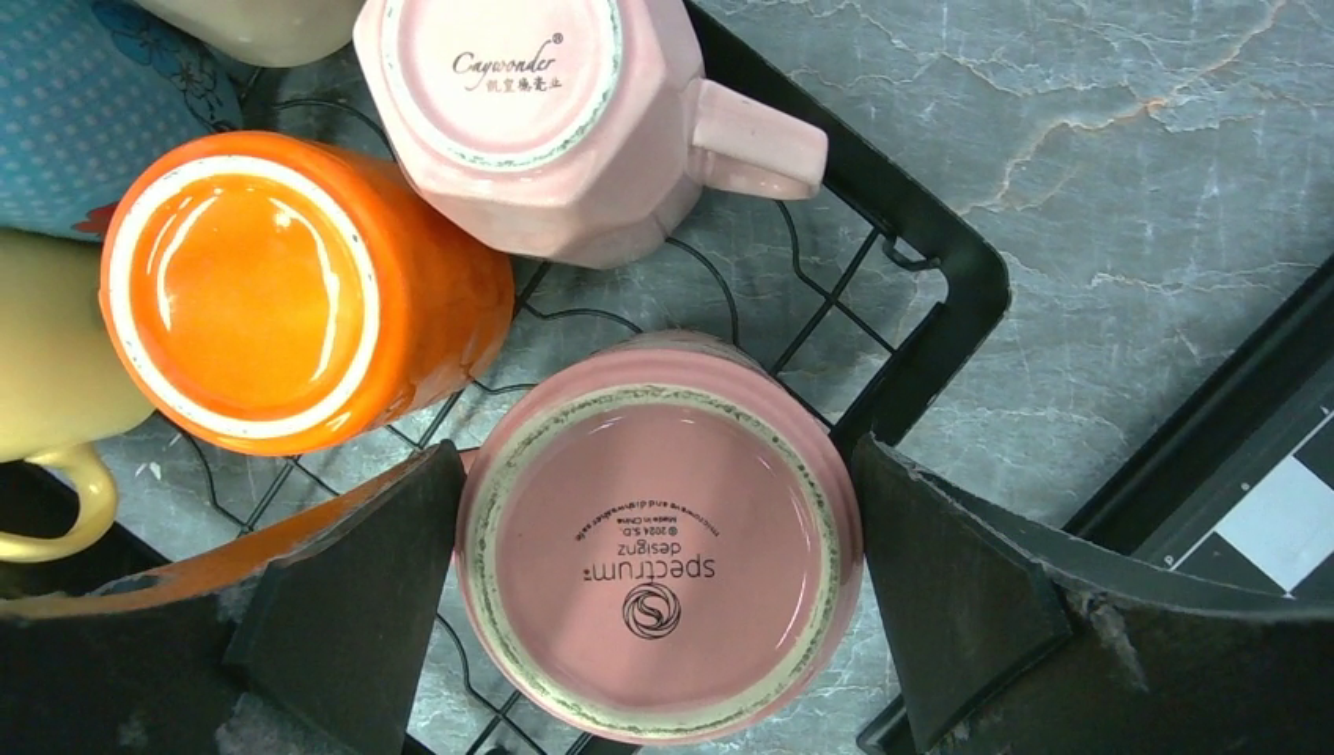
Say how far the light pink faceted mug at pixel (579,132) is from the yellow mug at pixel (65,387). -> ~20.3 cm
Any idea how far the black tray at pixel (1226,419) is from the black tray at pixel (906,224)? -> ~14.6 cm
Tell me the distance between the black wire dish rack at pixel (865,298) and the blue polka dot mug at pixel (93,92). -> ~25.8 cm
